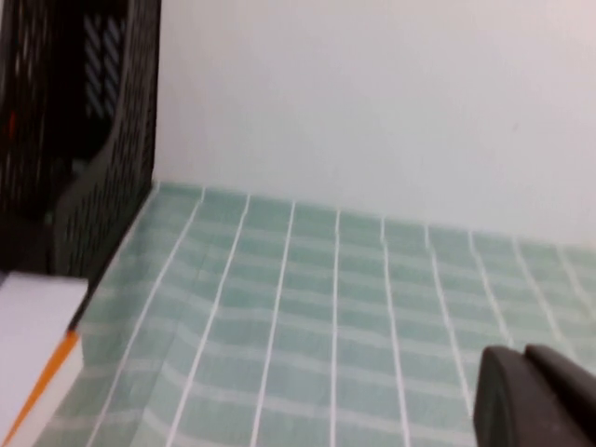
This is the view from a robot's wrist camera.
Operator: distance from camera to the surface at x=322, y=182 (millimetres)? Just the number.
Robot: 625
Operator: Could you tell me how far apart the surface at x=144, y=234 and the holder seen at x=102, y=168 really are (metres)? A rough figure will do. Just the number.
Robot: 0.12
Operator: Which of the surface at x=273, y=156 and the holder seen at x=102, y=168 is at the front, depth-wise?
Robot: holder seen at x=102, y=168
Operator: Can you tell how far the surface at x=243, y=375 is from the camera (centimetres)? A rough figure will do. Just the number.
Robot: 39
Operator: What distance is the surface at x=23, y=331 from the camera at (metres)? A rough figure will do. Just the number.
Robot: 0.30
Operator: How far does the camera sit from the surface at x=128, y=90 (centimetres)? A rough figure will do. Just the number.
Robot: 46
